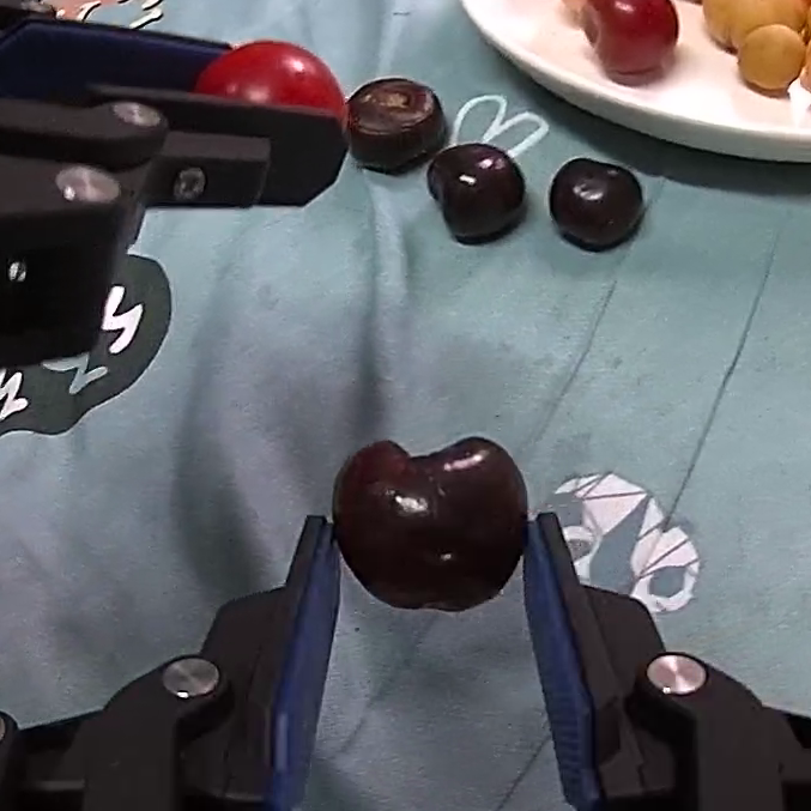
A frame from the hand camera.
[request] Splitting the picture with one vertical line so the red tomato at <276, 74> and the dark round fruit at <476, 182> land on different sides, which side gets the dark round fruit at <476, 182>: right or left? Answer in JSON.
[reply] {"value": "right"}
[request] If a scanner swept across the photo starting from its left edge, which would it reach first, the dark round fruit at <476, 182> or the red tomato at <276, 74>? Answer in JSON.
[reply] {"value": "the red tomato"}
[request] Cutting a taut straight cable from the camera to each object, which object, the dark round fruit at <476, 182> or the red tomato at <276, 74>, gets the longer cable? Answer in JSON.
[reply] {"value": "the dark round fruit"}
